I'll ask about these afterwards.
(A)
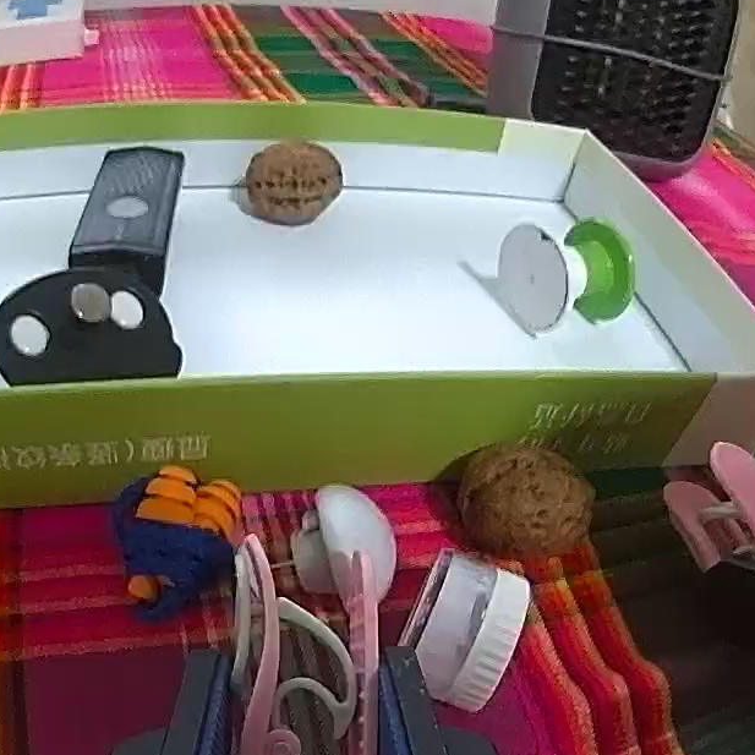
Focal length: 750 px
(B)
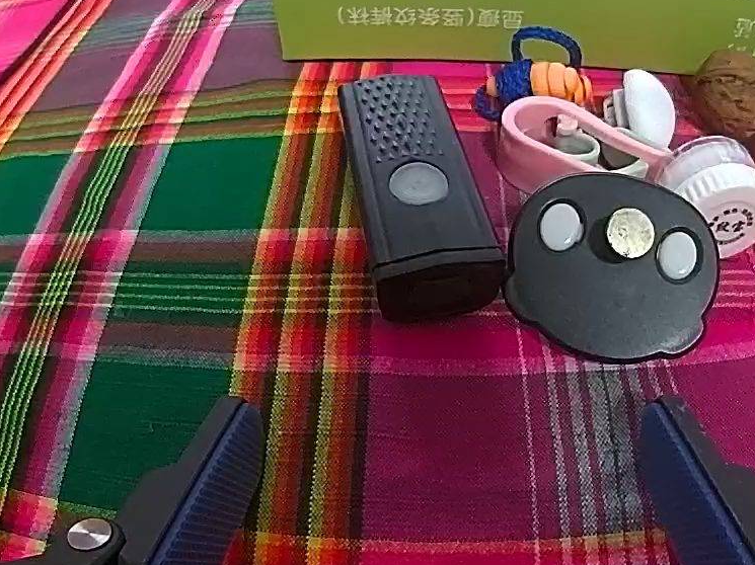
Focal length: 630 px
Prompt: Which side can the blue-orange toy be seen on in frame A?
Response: left

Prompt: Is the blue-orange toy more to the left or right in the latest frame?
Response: right

